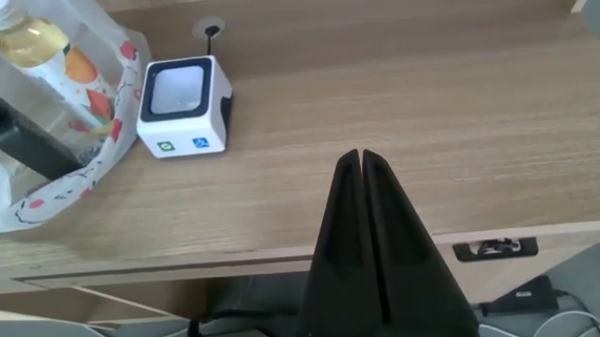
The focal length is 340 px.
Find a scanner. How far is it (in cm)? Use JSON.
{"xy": [184, 107], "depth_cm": 40.0}
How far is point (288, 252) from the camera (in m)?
0.376
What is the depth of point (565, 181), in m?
0.382
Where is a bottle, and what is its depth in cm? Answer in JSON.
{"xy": [39, 44], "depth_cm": 37.2}
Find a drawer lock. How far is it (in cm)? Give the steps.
Pixel: (497, 247)
Edge pixels: (455, 253), (537, 245)
Apparent size = √((537 − 455)² + (253 − 245)²) = 82 px
Real size ≈ 10.0 cm
Depth = focal length × real size ÷ apparent size = 340 × 10.0 ÷ 82 = 41.5 cm
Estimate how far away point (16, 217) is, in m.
0.372
